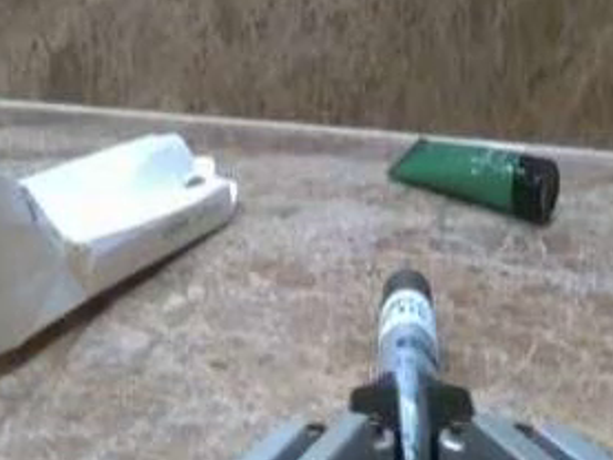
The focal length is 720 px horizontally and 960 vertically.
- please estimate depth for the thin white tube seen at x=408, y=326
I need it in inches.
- about 9.9 in
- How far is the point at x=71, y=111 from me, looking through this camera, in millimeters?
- about 545 mm
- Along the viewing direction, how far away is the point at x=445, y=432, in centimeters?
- about 19.0 cm
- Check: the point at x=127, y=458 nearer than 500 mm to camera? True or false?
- true
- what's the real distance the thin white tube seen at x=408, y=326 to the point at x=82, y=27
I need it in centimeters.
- about 37.1 cm
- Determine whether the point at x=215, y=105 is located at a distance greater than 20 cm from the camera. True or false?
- true
